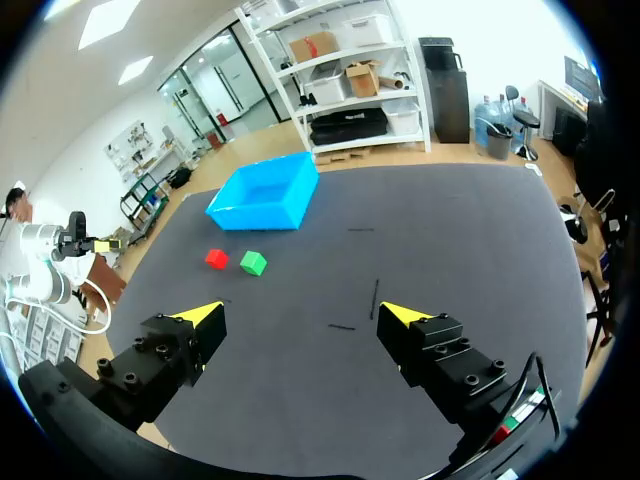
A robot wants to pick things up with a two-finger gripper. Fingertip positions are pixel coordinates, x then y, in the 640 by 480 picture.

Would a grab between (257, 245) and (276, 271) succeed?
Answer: No

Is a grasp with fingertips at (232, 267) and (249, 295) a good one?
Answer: No

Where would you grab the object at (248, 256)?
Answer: [[250, 285], [260, 248]]

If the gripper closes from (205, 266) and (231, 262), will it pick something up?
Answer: Yes

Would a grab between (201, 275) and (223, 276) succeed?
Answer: No

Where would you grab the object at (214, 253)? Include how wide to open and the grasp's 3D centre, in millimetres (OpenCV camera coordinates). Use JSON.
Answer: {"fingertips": [[205, 266], [235, 253]], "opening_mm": 87, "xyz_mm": [-191, 58, 423]}

